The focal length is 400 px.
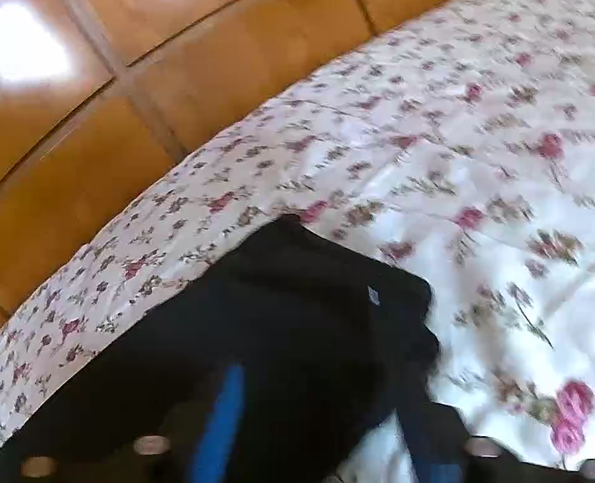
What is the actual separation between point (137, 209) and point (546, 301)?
491mm

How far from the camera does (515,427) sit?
121 mm

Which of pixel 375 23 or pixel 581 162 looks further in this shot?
pixel 375 23

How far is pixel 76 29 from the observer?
44.8 cm

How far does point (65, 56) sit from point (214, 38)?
23.4 cm

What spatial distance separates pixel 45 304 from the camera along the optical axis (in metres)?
0.453

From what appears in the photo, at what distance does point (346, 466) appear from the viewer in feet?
0.463

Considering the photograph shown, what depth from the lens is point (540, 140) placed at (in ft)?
0.782

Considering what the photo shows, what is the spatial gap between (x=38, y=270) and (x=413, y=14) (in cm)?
83.8

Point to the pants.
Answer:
(279, 350)

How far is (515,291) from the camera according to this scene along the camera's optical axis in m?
0.164

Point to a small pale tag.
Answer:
(372, 294)

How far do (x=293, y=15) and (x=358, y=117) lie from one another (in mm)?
317

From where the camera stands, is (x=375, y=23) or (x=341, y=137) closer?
(x=341, y=137)

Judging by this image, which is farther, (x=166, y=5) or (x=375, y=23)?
(x=375, y=23)

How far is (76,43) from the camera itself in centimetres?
45.7

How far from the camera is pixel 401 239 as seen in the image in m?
0.233

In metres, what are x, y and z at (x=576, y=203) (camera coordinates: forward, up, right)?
(0.183, 0.024, 0.158)

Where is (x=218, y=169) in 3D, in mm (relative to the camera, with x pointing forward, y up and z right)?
(456, 86, -94)
